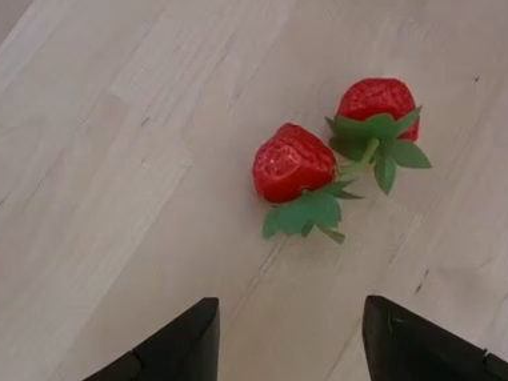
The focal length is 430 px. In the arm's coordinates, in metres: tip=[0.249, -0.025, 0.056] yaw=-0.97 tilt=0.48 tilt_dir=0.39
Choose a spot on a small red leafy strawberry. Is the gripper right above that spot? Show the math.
Small red leafy strawberry: pixel (375, 123)
Where the gripper would land: (249, 310)
Error right in the image ≈ 0.041 m
Error up in the image ≈ 0.067 m
Image right, in the arm's axes = (cos(yaw), sin(yaw)) = (cos(-0.97), sin(-0.97)) = (0.565, -0.825)
Image up, in the arm's axes = (-sin(yaw), cos(yaw)) = (0.825, 0.565)
Move = error right · image right + error up · image up = 0.041 · (0.565, -0.825) + 0.067 · (0.825, 0.565) = (0.078, 0.004) m
Target = tip + move = (0.249, -0.025) + (0.078, 0.004) = (0.327, -0.021) m
Length of the move = √(0.078² + 0.004²) = 0.078 m
Lined up (within 0.02 m)? 0.078 ≥ 0.02, so no
